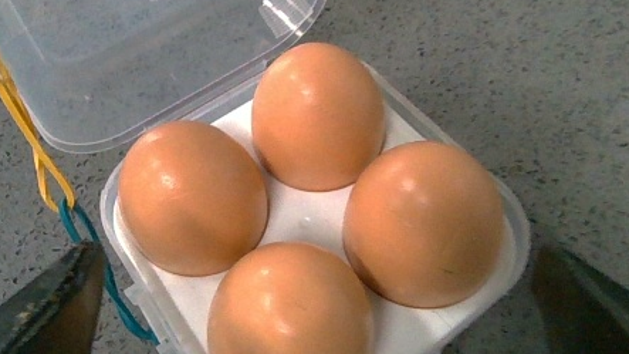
Q: Would you mind estimating how wide the egg at (320,104) is? Use a full sentence.
A: The estimated width of the egg at (320,104) is 4.0 cm.
Q: Depth of the egg at (320,104) from the viewer? Use a full sentence.
A: In camera coordinates, the egg at (320,104) has a depth of 16.4 cm.
